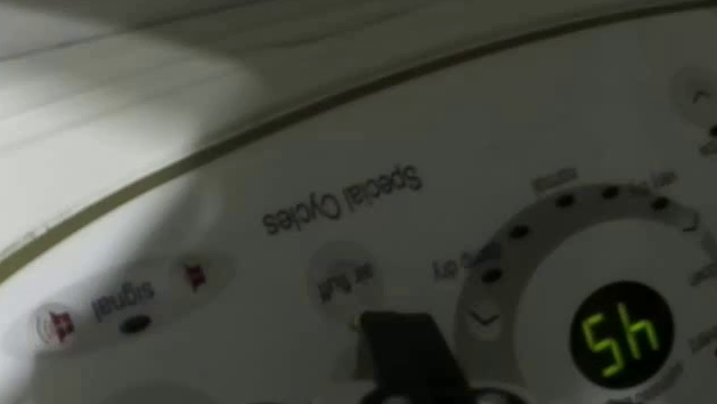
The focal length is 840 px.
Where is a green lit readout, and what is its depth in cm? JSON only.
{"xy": [621, 333], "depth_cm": 20.7}
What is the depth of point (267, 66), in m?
0.19
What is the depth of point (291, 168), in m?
0.18
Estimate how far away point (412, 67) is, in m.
0.20
